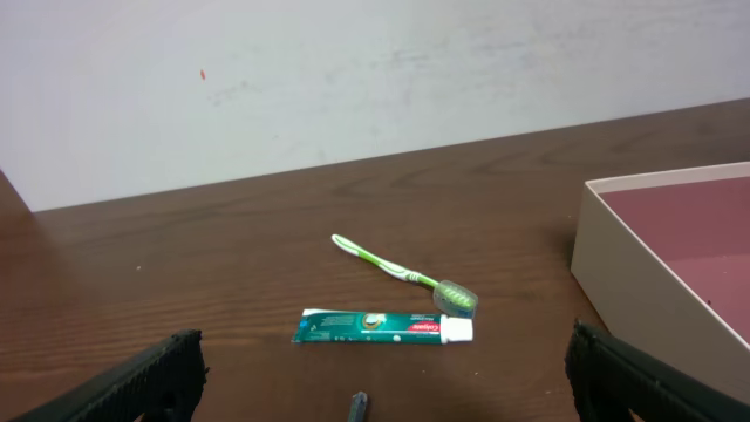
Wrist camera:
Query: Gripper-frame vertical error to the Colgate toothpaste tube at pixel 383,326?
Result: Down: 140 mm
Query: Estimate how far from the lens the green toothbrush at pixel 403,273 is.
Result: About 357 mm
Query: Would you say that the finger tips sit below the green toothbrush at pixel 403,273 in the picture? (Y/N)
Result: Y
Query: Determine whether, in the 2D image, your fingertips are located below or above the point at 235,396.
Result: Above
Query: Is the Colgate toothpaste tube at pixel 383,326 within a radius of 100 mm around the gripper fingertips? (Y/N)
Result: N
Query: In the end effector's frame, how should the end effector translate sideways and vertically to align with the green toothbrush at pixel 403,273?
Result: Right: 24 mm, down: 137 mm
